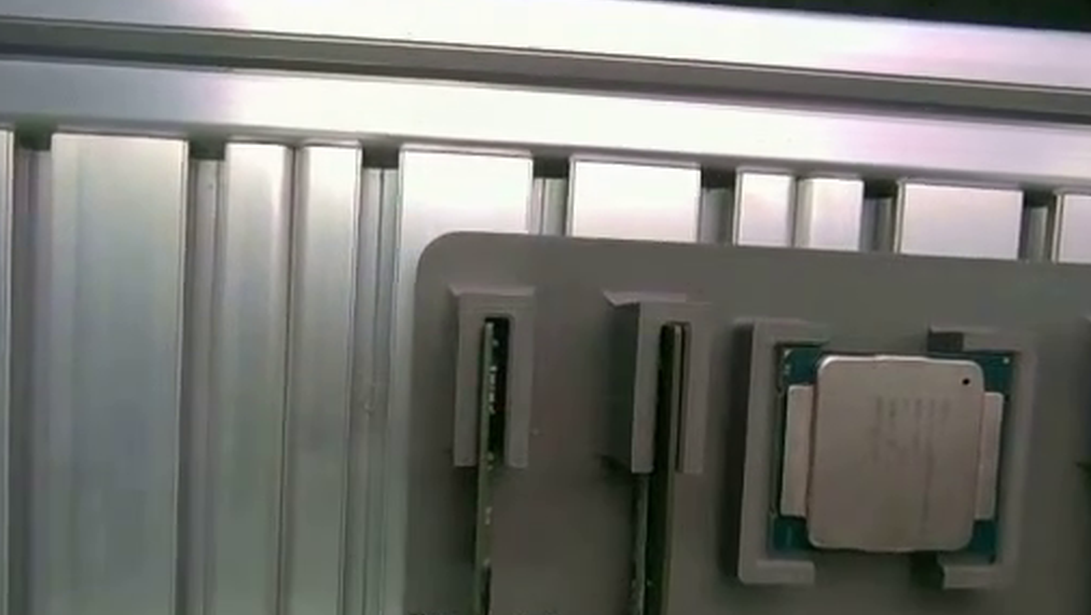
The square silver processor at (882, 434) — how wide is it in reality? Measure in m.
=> 0.044
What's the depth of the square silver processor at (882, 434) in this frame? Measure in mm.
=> 183
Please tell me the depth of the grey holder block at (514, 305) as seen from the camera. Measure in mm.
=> 174
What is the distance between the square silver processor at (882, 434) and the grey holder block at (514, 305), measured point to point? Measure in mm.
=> 86
